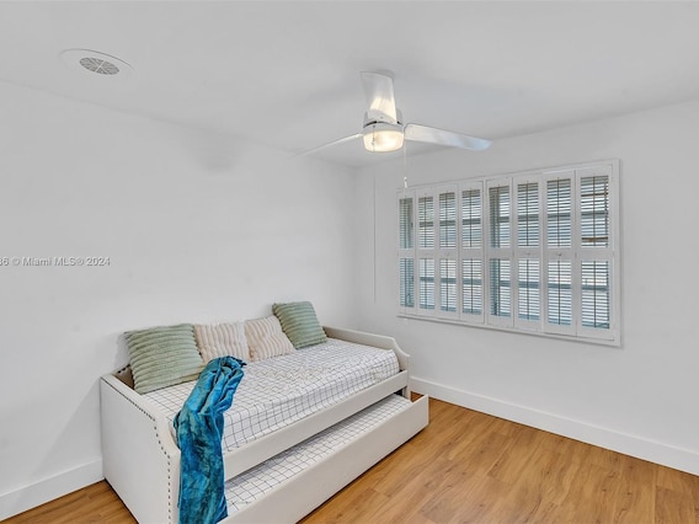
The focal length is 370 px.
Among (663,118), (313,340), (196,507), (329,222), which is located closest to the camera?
(196,507)

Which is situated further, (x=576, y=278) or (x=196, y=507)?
(x=576, y=278)

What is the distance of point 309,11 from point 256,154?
1980 millimetres

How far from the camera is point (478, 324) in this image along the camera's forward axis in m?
3.42

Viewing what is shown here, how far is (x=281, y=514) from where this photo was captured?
186 centimetres

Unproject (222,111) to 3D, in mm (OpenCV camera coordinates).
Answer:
(-893, -1056, 2564)

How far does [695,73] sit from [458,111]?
1272 mm

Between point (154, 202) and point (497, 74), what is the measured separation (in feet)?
7.95

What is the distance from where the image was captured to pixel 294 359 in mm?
2986

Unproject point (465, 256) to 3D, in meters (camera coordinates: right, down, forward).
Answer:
(1.09, -0.05, 3.48)

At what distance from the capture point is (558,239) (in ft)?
9.77

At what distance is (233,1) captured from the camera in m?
1.44

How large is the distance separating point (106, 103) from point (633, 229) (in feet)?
12.3

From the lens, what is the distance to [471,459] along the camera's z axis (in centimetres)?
264

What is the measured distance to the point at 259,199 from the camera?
339 cm

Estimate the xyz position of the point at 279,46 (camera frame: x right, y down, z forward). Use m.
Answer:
(-0.33, -1.03, 1.75)

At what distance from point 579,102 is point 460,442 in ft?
8.47

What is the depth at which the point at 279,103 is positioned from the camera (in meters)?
2.44

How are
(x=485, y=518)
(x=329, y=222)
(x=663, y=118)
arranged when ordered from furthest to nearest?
1. (x=329, y=222)
2. (x=663, y=118)
3. (x=485, y=518)

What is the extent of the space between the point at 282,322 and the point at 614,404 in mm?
2729

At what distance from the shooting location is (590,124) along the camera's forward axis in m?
2.82

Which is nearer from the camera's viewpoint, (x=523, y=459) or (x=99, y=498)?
(x=99, y=498)

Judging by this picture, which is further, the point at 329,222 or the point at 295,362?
the point at 329,222
